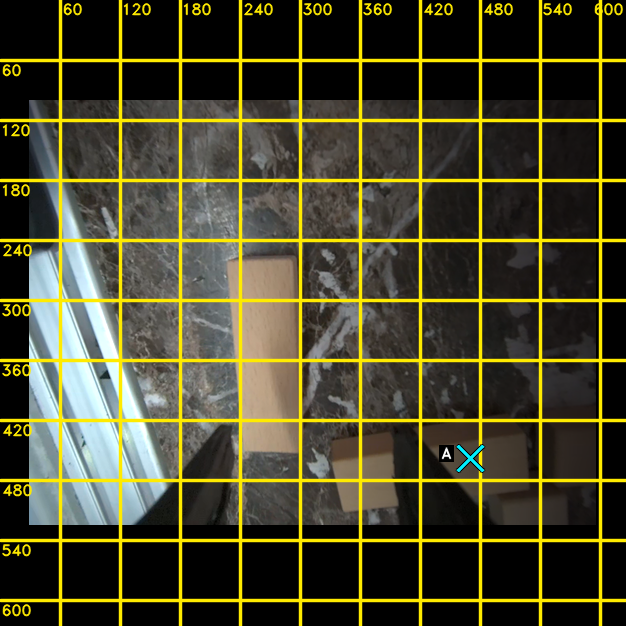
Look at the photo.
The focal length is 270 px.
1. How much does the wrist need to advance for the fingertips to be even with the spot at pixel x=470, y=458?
18 mm.
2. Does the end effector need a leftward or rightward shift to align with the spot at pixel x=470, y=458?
Right.
